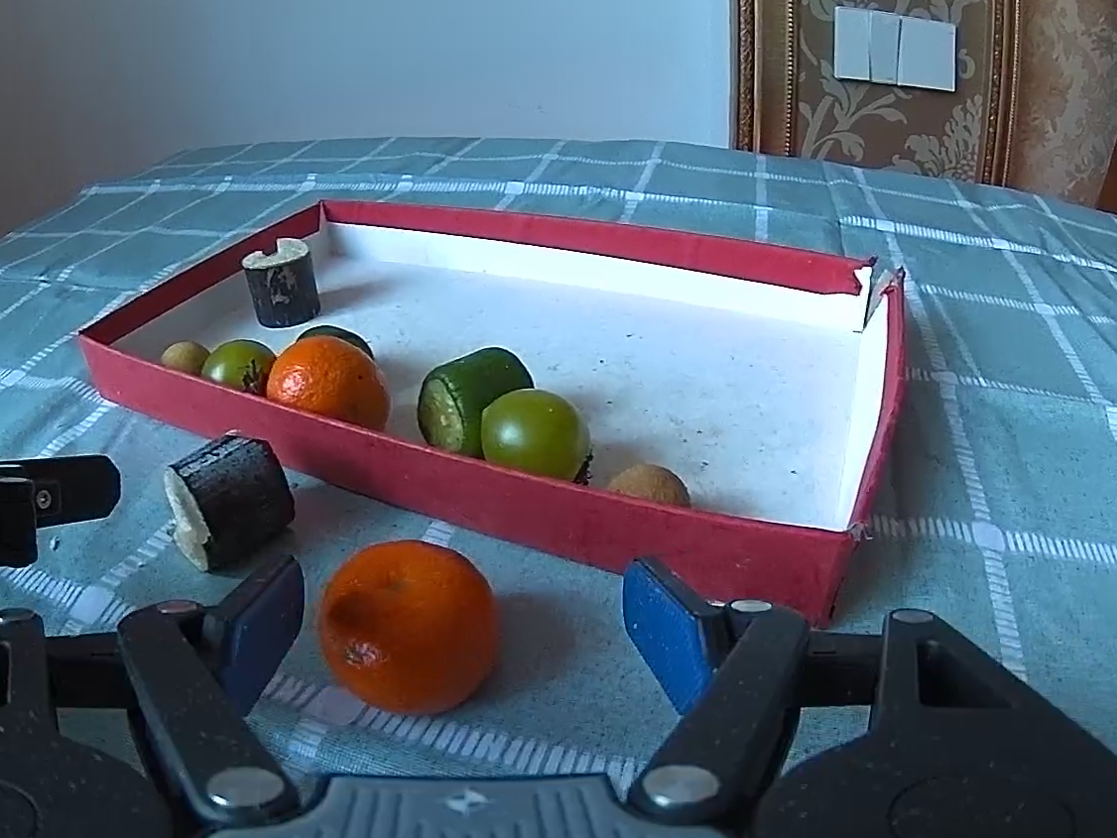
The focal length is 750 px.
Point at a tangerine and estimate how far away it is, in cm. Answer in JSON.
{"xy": [409, 619], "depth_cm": 16.5}
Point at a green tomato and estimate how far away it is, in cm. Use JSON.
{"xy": [535, 430], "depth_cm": 22.5}
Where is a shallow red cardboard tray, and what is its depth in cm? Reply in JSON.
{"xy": [728, 555], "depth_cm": 18.2}
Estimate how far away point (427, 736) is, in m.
0.17
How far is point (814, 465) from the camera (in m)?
0.24
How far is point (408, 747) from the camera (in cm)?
16.4
